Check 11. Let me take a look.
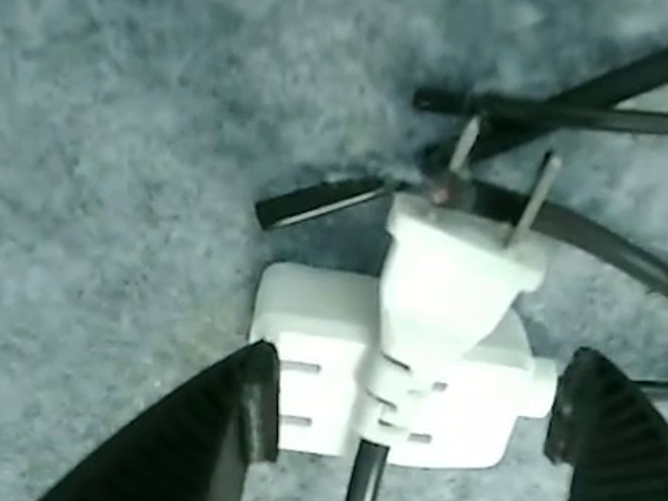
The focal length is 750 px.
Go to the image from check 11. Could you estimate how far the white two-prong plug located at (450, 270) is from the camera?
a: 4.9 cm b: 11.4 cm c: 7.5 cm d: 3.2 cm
b
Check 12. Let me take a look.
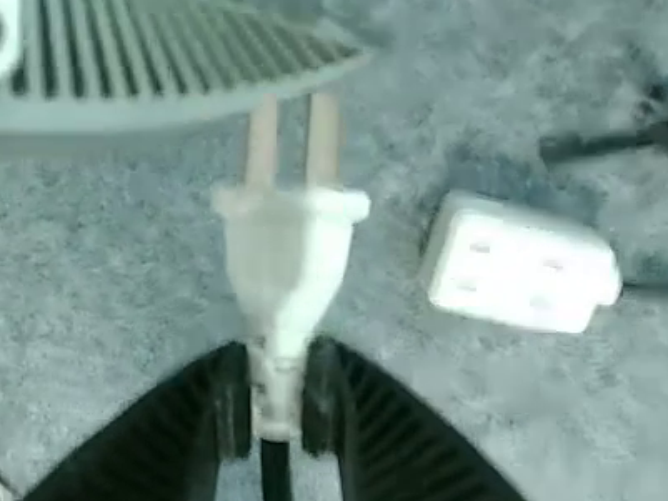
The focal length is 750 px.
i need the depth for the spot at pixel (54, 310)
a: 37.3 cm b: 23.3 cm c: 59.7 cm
b
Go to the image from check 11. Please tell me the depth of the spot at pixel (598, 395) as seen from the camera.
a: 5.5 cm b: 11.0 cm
b
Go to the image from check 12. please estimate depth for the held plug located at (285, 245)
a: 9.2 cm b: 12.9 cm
b
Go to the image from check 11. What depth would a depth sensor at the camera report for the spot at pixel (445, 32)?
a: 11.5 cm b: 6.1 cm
a
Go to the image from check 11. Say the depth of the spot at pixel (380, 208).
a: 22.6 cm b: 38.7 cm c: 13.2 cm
c
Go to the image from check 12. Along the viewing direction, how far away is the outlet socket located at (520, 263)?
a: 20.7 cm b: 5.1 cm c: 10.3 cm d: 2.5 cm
a
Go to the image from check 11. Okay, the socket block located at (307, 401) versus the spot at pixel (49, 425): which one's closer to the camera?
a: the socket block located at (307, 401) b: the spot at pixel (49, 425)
a
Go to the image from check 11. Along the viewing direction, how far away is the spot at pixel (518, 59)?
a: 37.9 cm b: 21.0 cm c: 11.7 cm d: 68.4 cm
c
